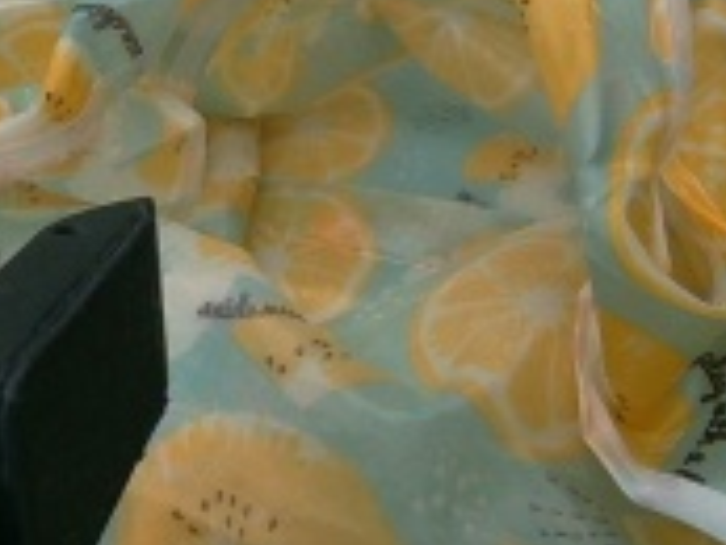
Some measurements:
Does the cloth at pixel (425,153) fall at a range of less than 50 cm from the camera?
Yes

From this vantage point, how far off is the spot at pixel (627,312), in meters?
The depth is 0.138 m.

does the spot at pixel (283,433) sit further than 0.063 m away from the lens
Yes

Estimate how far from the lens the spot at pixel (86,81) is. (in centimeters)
Somewhere near 17.7 cm.

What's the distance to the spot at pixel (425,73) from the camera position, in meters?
It's roughly 0.224 m from the lens.

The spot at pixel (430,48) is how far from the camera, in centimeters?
Maybe 21.9 cm.

